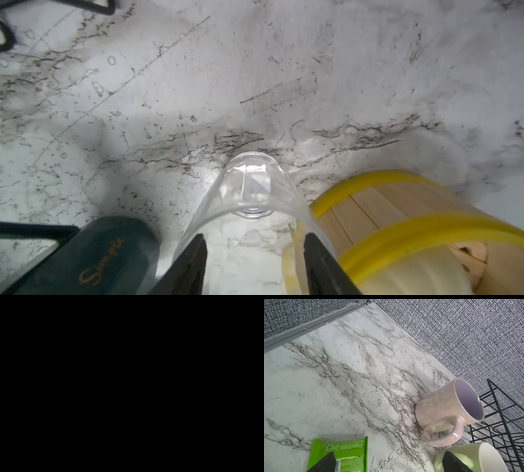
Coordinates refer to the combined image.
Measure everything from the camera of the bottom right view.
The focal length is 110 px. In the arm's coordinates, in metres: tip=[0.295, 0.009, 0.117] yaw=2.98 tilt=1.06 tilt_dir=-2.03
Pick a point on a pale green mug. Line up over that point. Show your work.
Pale green mug: at (472, 464)
Spot straight below the gripper: (357, 461)
Error right in the image ≈ 0.160 m
Error up in the image ≈ -0.005 m
Image right, in the arm's axes = (cos(yaw), sin(yaw)) = (cos(2.98), sin(2.98)) = (-0.987, 0.161)
Image up, in the arm's axes = (-sin(yaw), cos(yaw)) = (-0.161, -0.987)
Move = error right · image right + error up · image up = 0.160 · (-0.987, 0.161) + (-0.005) · (-0.161, -0.987) = (-0.157, 0.031) m
Goal = tip + move = (0.295, 0.009) + (-0.157, 0.031) = (0.138, 0.040) m
Length of the move = √((-0.157)² + 0.031²) = 0.160 m
Lined up to begin with (within 0.02 m)? 0.160 ≥ 0.02, so no
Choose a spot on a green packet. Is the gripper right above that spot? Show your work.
Green packet: at (342, 456)
Spot straight below the gripper: (357, 461)
Error right in the image ≈ -0.024 m
Error up in the image ≈ 0.006 m
Image right, in the arm's axes = (cos(yaw), sin(yaw)) = (cos(2.98), sin(2.98)) = (-0.987, 0.161)
Image up, in the arm's axes = (-sin(yaw), cos(yaw)) = (-0.161, -0.987)
Move = error right · image right + error up · image up = -0.024 · (-0.987, 0.161) + 0.006 · (-0.161, -0.987) = (0.023, -0.010) m
Goal = tip + move = (0.295, 0.009) + (0.023, -0.010) = (0.318, -0.001) m
Length of the move = √(0.023² + (-0.010)²) = 0.025 m
Lined up (within 0.02 m)? 0.025 ≥ 0.02, so no
